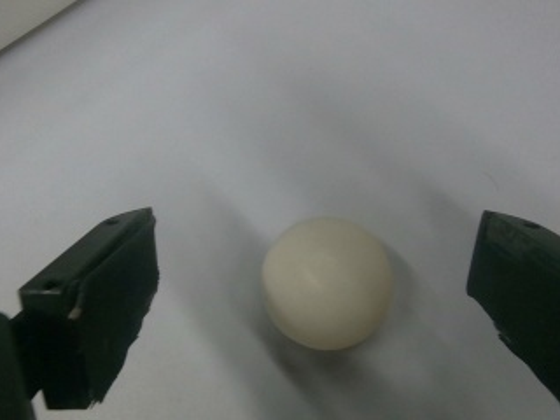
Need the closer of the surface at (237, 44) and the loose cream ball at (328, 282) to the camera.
loose cream ball at (328, 282)
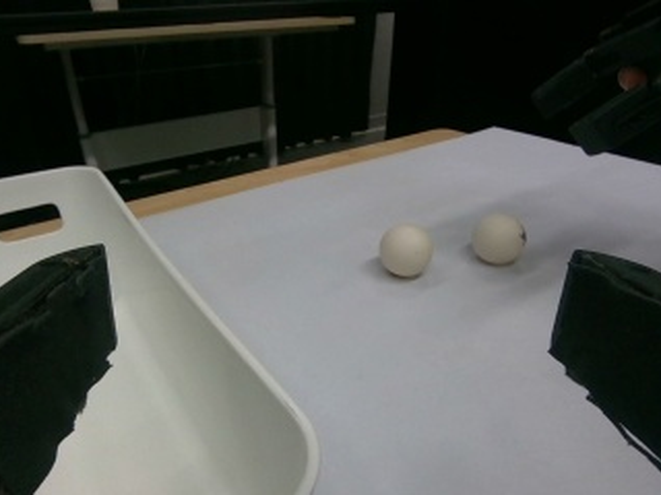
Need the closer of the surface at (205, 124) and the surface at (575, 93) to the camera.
surface at (575, 93)
